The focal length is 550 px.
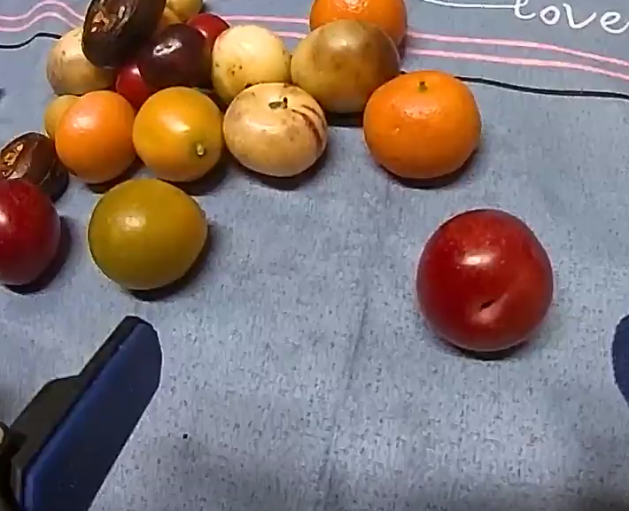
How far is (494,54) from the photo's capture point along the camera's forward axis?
241 millimetres

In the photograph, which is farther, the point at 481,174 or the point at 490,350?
the point at 481,174

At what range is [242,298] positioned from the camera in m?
0.18

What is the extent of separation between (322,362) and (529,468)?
69 mm

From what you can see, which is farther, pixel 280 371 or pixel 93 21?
pixel 93 21

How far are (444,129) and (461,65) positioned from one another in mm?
75

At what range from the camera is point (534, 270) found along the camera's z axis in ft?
0.46

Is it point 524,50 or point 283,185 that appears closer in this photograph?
point 283,185

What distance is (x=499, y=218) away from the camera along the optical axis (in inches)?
5.89

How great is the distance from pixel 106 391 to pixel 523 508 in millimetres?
111

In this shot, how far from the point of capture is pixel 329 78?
0.20m

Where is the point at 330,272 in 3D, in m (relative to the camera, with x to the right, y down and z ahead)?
(0.005, 0.006, 0.186)

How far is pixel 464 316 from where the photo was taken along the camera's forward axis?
14.7 centimetres

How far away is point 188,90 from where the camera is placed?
208mm

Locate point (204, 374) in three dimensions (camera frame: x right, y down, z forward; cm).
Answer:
(-3.5, 3.8, 16.9)

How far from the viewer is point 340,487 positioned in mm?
143

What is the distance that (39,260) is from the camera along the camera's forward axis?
7.36 inches

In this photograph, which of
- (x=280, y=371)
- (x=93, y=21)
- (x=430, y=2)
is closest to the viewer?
(x=280, y=371)

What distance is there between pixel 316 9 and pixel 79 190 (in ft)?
0.45

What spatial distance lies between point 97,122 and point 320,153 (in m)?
0.09

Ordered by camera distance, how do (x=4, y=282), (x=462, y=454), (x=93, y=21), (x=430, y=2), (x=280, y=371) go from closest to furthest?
(x=462, y=454) → (x=280, y=371) → (x=4, y=282) → (x=93, y=21) → (x=430, y=2)

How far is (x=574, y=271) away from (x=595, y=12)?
6.85 inches

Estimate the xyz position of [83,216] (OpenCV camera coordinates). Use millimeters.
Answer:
(-98, -13, 216)
